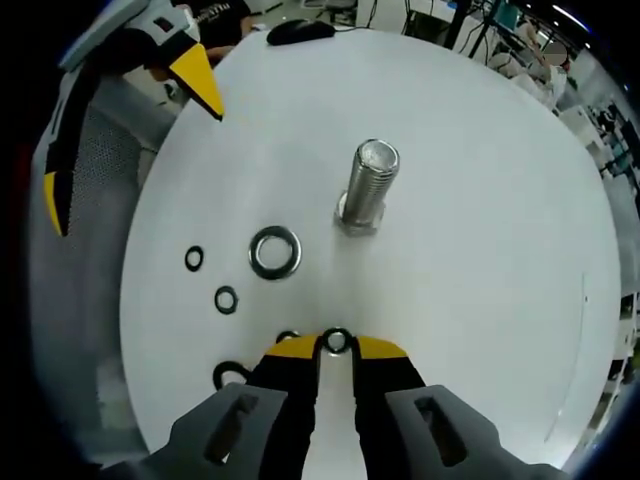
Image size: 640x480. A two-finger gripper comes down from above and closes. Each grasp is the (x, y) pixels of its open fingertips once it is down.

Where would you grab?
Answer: [[326, 189], [401, 205]]

